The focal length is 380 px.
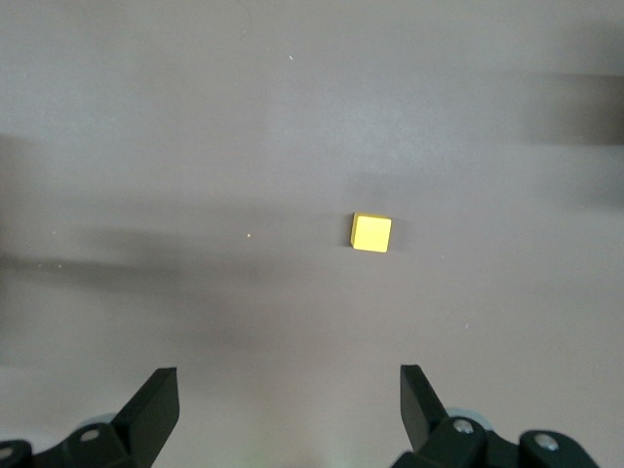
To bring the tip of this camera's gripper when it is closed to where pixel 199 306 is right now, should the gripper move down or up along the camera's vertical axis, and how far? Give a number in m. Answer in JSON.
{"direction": "down", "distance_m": 0.058}

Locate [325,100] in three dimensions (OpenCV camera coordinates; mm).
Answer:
(16, -202, 565)

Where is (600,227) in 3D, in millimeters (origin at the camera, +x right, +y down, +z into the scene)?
(456, -13, 597)

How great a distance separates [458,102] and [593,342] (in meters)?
0.46

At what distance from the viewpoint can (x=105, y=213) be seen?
59.6cm

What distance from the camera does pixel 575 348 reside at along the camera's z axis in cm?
63.5

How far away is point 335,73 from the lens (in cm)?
55.7

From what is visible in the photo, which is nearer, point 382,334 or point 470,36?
point 470,36

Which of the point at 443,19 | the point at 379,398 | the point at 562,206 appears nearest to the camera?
the point at 443,19

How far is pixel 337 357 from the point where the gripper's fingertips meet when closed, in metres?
0.50

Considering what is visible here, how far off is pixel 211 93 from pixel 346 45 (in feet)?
0.70

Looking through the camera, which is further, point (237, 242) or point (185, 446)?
point (185, 446)

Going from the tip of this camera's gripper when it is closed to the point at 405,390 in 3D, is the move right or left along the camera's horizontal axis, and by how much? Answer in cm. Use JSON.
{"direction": "right", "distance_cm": 4.8}

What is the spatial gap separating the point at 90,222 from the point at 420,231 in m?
0.53

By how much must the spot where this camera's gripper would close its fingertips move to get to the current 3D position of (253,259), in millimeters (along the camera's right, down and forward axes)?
(-88, -21, 445)

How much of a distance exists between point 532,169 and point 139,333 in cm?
69.0

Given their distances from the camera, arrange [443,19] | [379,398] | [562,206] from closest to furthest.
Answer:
[443,19]
[562,206]
[379,398]

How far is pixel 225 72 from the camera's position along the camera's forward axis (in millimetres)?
557

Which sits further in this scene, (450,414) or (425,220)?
(450,414)

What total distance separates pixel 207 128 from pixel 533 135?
19.61 inches

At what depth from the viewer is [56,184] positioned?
1.929ft

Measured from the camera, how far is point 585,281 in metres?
0.61

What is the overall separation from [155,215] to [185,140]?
0.421ft

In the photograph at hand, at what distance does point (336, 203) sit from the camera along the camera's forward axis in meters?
0.59

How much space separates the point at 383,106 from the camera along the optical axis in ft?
1.85

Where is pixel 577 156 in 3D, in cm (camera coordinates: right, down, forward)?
(40.6, -12.2, 57.7)

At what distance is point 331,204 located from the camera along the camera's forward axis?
0.59 metres
